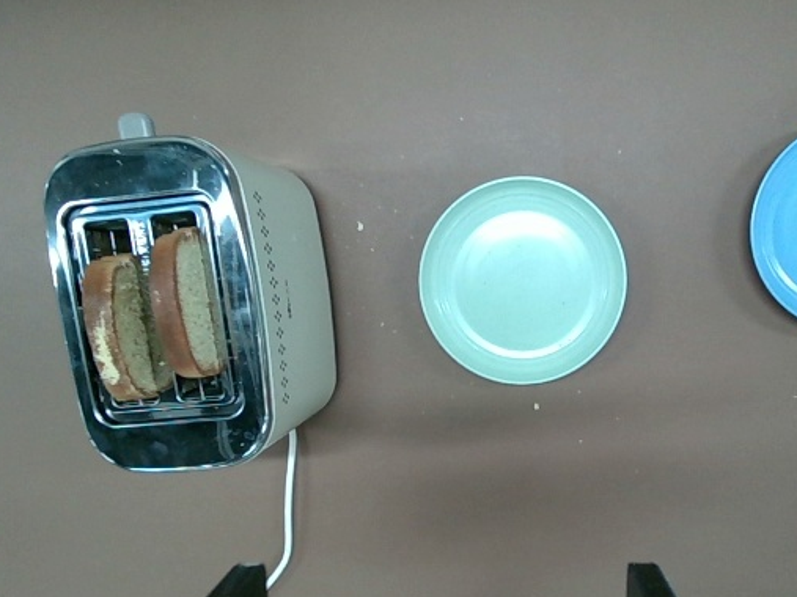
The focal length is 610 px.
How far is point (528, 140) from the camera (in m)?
0.589
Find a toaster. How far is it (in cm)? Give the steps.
Position in the image: (117, 194)
Edge pixels: (164, 136), (226, 463)
Size in the image = sqrt((226 - 164)**2 + (463 - 136)**2) = 333 px
Real size ~ 24.4 cm
Depth = focal length * real size / size in the image = 610 * 24.4 / 333 = 44.7 cm
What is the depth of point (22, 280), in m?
0.646
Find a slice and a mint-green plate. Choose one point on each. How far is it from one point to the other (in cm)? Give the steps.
Slice: pixel (134, 371), depth ~ 42.7 cm
Mint-green plate: pixel (522, 267), depth ~ 60.0 cm
Offset across the image ~ 29.9 cm
Depth offset = 60.0 - 42.7 = 17.3 cm
Straight-line distance = sqrt(offset across the image**2 + depth offset**2) = sqrt(29.9**2 + 17.3**2) = 34.5 cm
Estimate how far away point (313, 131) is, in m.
0.601
